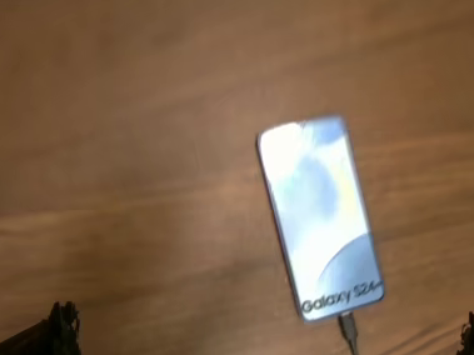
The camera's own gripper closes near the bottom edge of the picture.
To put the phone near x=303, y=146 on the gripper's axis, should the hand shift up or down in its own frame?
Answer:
down
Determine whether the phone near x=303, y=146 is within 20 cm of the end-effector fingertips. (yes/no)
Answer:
no
